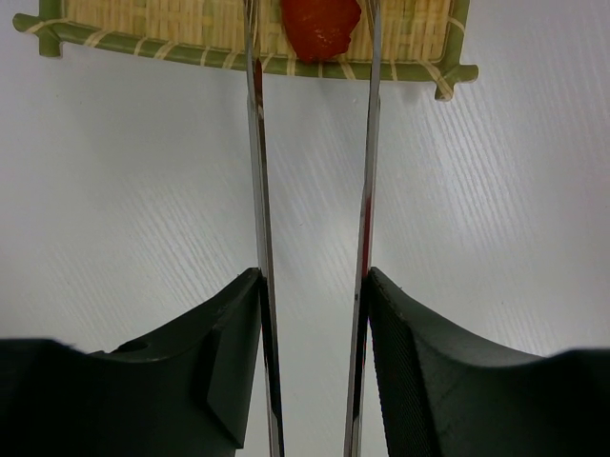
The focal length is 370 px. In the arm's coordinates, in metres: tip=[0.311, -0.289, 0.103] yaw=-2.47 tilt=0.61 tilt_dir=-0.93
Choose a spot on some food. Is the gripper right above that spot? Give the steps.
Food: at (318, 26)
Going straight down, the gripper lands at: (311, 223)
Error right in the image ≈ 0.004 m
Error up in the image ≈ 0.107 m
Image right, in the arm's axes = (cos(yaw), sin(yaw)) = (cos(-2.47), sin(-2.47)) = (-0.783, -0.622)
Image up, in the arm's axes = (-sin(yaw), cos(yaw)) = (0.622, -0.783)
Move = error right · image right + error up · image up = 0.004 · (-0.783, -0.622) + 0.107 · (0.622, -0.783) = (0.063, -0.086) m
New position = tip + move = (0.311, -0.289) + (0.063, -0.086) = (0.374, -0.375) m
Length of the move = √(0.063² + (-0.086)²) = 0.107 m
Lined up (within 0.02 m)? 0.107 ≥ 0.02, so no
